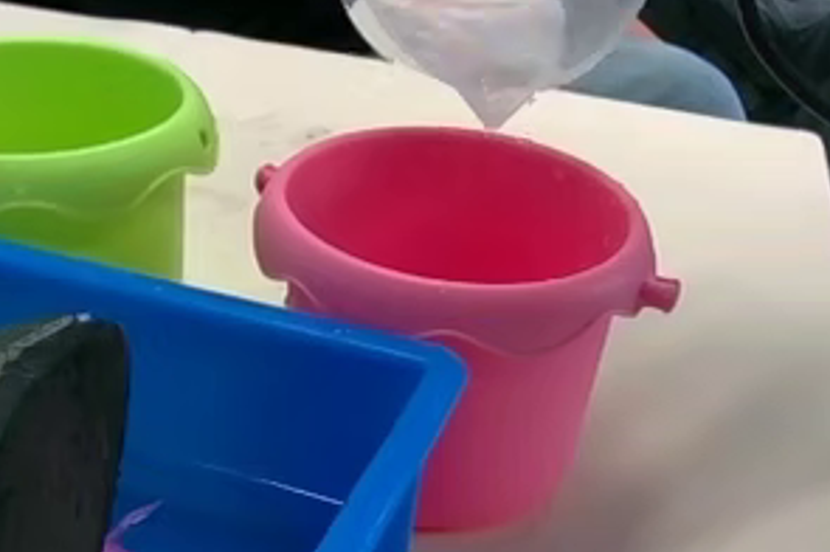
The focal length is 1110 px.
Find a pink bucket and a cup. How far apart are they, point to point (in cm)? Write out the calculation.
Pink bucket: at (490, 246), depth ≈ 37.5 cm
Cup: at (91, 176), depth ≈ 32.6 cm
Gap in the image plane ≈ 12.1 cm
Depth gap = 37.5 - 32.6 = 4.9 cm
Straight-line distance = √(gap in the image plane² + depth gap²) = √(12.1² + 4.9²) = 13.1 cm
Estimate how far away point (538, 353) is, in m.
0.295
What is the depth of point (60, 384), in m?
0.080
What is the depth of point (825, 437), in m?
0.402
